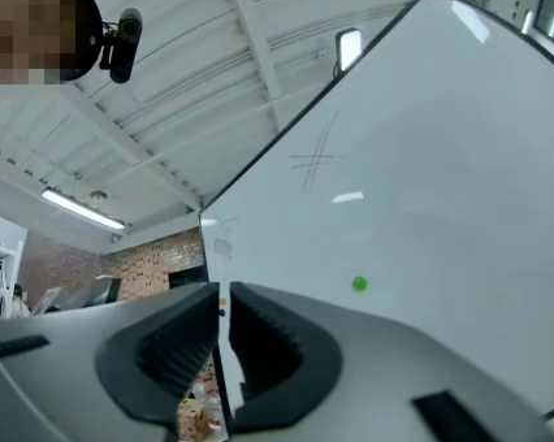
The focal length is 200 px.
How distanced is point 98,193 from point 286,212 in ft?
7.324

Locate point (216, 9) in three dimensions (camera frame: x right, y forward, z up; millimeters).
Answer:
(-333, 849, 1472)

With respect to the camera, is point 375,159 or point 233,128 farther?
point 233,128

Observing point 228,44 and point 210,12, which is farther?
point 228,44

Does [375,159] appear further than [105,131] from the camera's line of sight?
No

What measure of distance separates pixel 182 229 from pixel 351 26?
3.383m

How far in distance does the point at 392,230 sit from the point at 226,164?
2.394 metres

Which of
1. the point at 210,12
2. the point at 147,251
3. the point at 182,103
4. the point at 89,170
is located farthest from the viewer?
the point at 147,251

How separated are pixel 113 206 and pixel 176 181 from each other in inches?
49.07

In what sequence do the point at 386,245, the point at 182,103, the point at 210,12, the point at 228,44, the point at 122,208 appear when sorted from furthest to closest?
the point at 122,208
the point at 182,103
the point at 228,44
the point at 210,12
the point at 386,245

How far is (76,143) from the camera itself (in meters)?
1.255

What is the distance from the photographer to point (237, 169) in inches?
105.12

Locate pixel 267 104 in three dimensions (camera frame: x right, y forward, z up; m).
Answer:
(-0.047, 1.536, 1.007)

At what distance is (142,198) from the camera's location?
8.192 ft

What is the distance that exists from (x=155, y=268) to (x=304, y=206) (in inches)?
122.13

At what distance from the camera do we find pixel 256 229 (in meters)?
0.659

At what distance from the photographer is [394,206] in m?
0.404

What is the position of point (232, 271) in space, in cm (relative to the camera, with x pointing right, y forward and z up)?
(-16.0, 72.4, -19.0)

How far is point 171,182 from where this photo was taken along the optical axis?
223.9cm

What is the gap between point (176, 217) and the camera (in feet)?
9.916

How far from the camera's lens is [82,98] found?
3.002 ft

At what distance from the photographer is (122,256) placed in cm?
295.8

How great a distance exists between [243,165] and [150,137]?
1.321 metres
